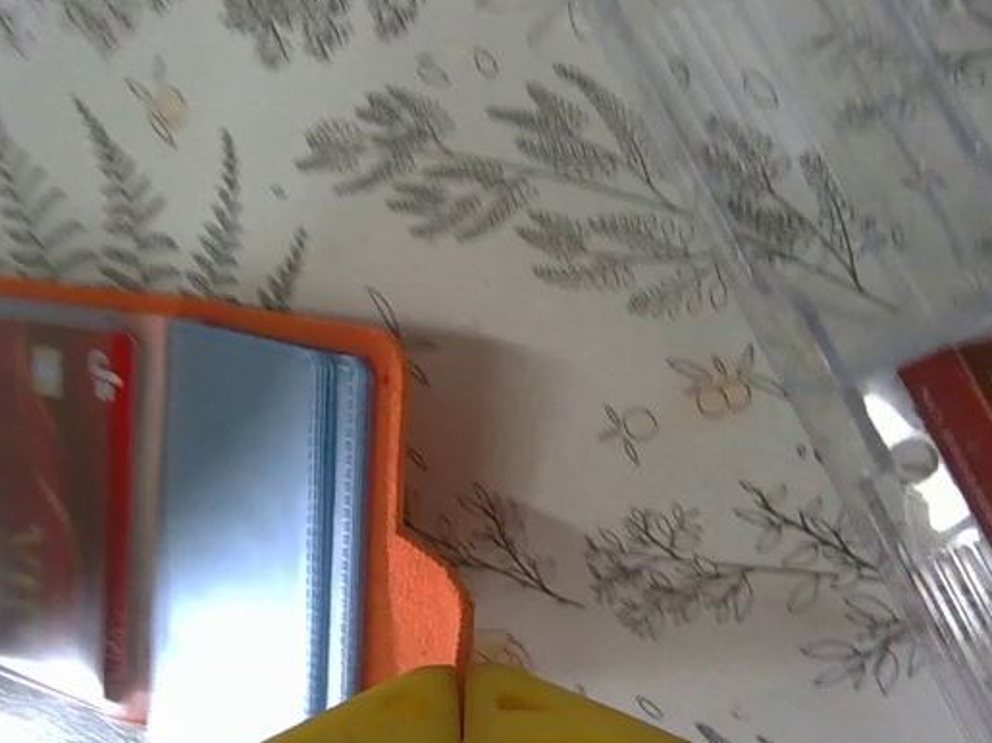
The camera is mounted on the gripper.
Judging by the photo, are the gripper fingertips left of the red credit card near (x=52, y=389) or right of it?
right
Look at the orange case near (x=417, y=605): is the red credit card to its left or its right in the photo?
left
If someone slid the red credit card over to the orange case near (x=417, y=605), would it travel up or down in the frame?
down
Would the fingertips stop short of being level with the red credit card if the gripper moved 6 inches the way it points?
no
